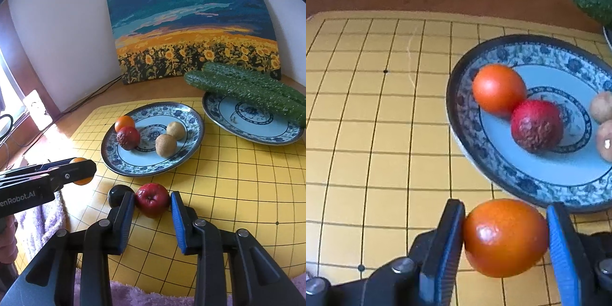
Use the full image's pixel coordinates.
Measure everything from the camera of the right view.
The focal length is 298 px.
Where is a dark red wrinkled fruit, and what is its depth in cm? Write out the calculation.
Position in the image: (536, 125)
Endpoints: (510, 126), (564, 126)
Apparent size = 564 - 510 = 54 px
Physical size ≈ 3.1 cm
Depth = focal length × physical size / apparent size = 298 × 3.1 / 54 = 17.1 cm
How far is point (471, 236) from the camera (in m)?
0.11
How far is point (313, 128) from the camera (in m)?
0.16
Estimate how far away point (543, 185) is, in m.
0.17
